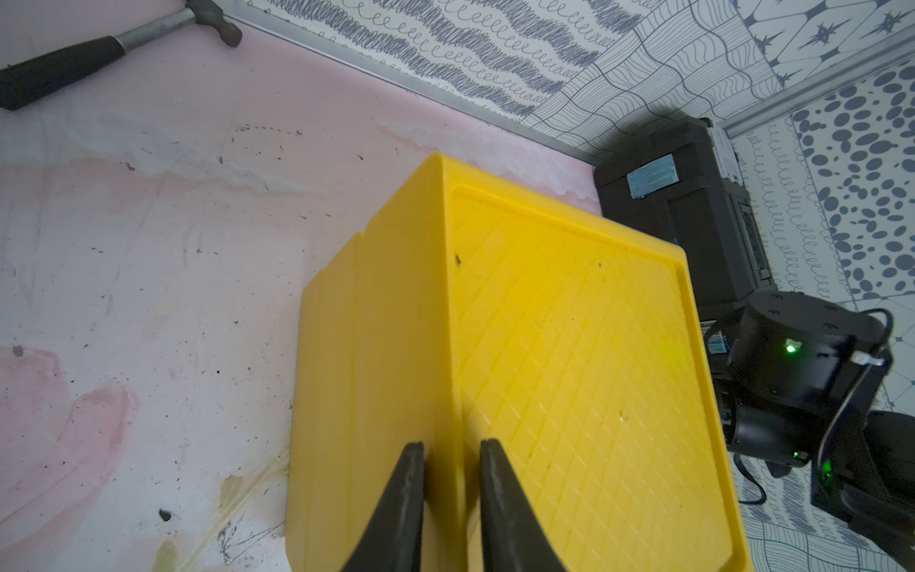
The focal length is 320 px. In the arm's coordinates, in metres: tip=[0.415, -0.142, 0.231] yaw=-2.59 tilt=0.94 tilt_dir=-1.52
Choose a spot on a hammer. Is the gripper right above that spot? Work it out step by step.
Hammer: at (81, 62)
Going straight down, the gripper lands at: (453, 462)
Offset right in the picture ≈ -0.184 m
Offset up in the picture ≈ 0.227 m
Picture right, in the arm's axes = (cos(yaw), sin(yaw)) = (cos(-2.59), sin(-2.59)) = (-0.852, -0.524)
Picture up, in the arm's axes = (-sin(yaw), cos(yaw)) = (0.524, -0.852)
Move = offset right · picture right + offset up · picture up = -0.184 · (-0.852, -0.524) + 0.227 · (0.524, -0.852) = (0.276, -0.097) m
Goal = tip + move = (0.415, -0.142) + (0.276, -0.097) = (0.691, -0.239) m
Length of the move = √(0.276² + (-0.097)²) = 0.293 m
Lined up (within 0.02 m)? 0.293 ≥ 0.02, so no
